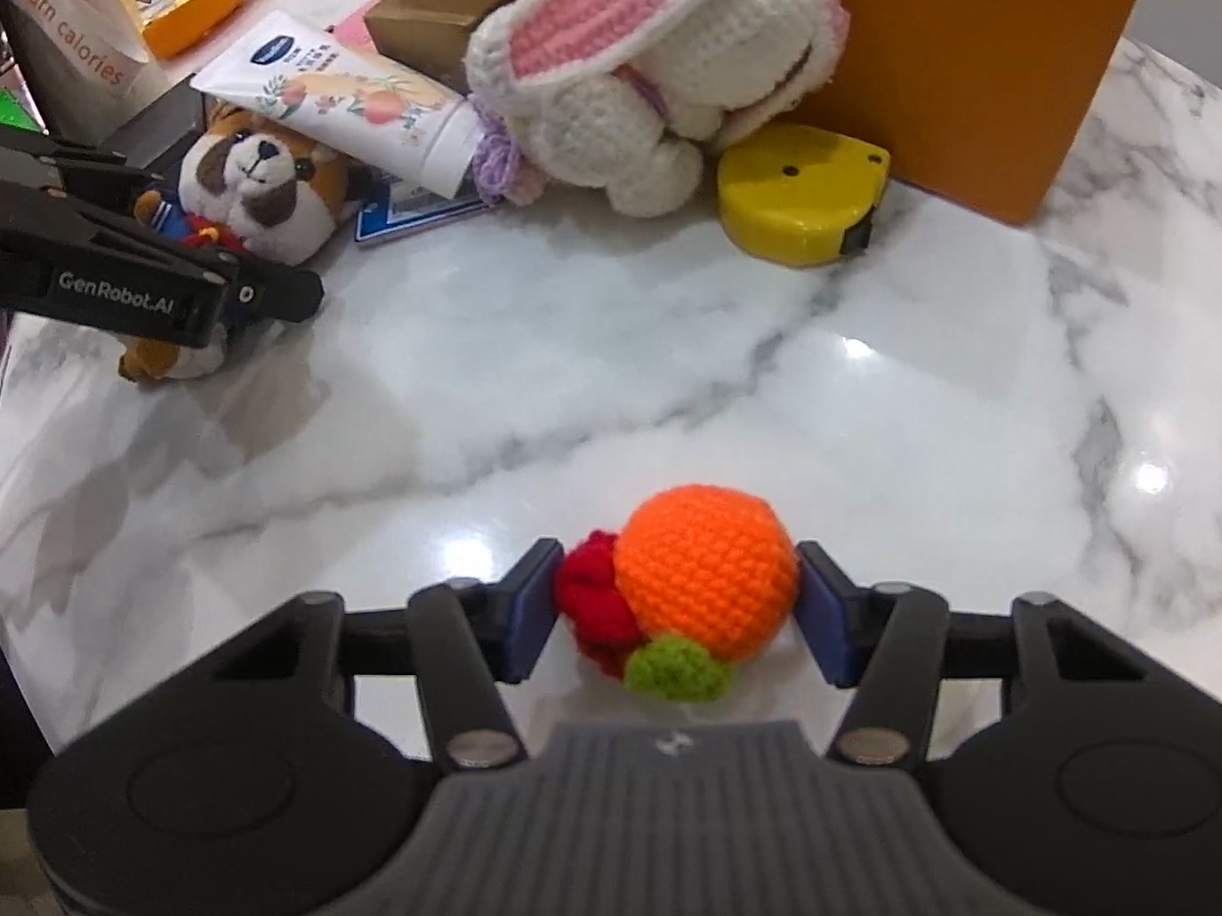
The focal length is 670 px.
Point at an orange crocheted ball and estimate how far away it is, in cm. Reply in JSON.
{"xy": [706, 563], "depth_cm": 11.8}
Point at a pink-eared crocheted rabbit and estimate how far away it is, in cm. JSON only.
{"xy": [696, 26], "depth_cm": 15.0}
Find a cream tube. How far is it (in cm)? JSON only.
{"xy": [356, 101], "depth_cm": 18.7}
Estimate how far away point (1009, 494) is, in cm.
17.2
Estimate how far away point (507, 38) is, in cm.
14.2
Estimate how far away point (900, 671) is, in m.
0.072
